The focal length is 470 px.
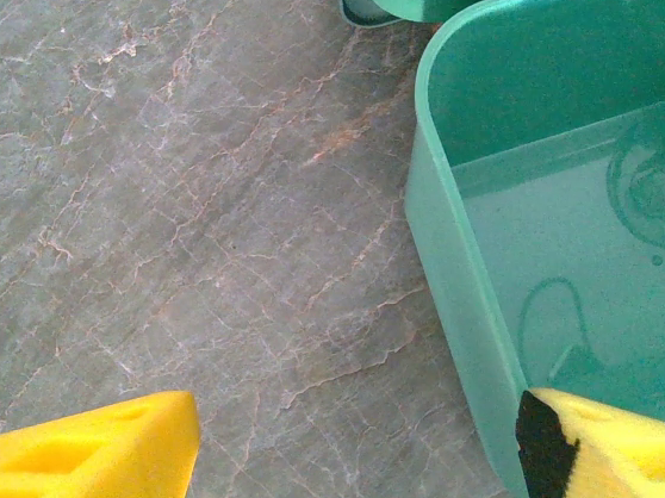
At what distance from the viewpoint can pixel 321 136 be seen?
0.234 meters

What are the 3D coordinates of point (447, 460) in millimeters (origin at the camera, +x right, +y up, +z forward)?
(52, -96, 212)

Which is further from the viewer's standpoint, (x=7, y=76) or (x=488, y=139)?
(x=7, y=76)

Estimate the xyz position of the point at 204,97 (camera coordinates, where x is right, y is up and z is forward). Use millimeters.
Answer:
(-66, 78, 242)

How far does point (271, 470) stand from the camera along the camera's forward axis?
0.718ft

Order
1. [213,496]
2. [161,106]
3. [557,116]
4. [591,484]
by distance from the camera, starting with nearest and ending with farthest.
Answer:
1. [591,484]
2. [557,116]
3. [213,496]
4. [161,106]

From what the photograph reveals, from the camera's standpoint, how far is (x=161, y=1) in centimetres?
25.0

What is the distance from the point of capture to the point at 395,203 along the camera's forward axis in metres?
0.227

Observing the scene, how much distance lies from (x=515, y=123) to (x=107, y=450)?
0.184 meters

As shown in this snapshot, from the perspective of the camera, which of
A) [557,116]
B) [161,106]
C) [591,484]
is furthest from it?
[161,106]

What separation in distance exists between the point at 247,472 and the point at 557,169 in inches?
8.02

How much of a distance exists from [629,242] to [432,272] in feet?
0.324

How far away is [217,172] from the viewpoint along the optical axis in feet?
0.777

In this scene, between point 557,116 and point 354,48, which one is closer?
point 557,116

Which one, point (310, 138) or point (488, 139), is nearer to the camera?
point (488, 139)

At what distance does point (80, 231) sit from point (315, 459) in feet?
0.530

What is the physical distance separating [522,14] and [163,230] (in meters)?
0.186

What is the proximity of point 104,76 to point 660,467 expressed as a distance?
0.907 ft

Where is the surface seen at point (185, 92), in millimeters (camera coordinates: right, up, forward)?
(-76, 81, 243)

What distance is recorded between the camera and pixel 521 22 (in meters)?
0.120

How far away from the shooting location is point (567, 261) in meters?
0.214

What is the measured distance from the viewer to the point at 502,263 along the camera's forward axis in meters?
0.216

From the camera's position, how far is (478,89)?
15.3 centimetres
